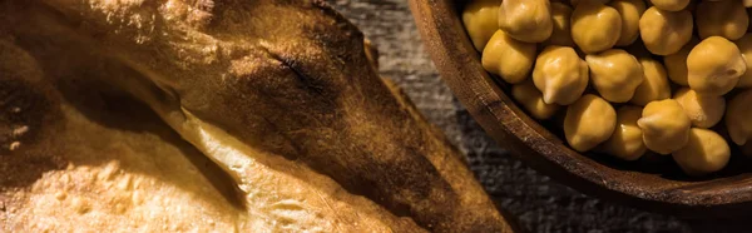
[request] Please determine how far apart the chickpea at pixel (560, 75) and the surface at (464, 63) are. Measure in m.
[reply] 0.018 m
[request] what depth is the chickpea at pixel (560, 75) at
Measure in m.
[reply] 0.223 m
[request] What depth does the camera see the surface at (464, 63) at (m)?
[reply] 0.228 m
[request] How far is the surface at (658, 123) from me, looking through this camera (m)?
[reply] 0.225 m
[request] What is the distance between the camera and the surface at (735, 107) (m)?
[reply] 0.233 m
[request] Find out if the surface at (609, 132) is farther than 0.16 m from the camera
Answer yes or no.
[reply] yes
